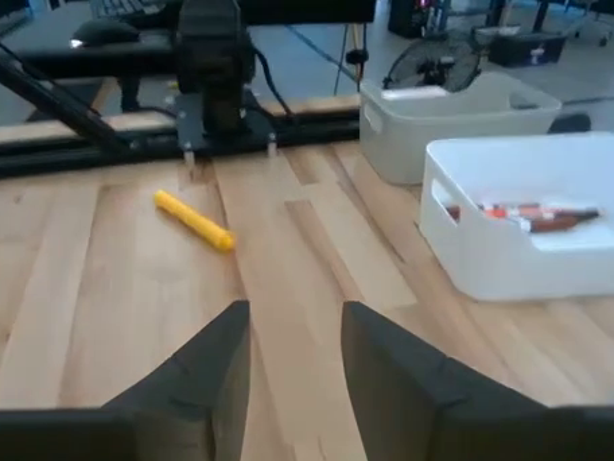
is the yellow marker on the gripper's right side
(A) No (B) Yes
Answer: A
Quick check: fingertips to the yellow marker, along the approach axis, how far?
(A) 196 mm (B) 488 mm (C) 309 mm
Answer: C
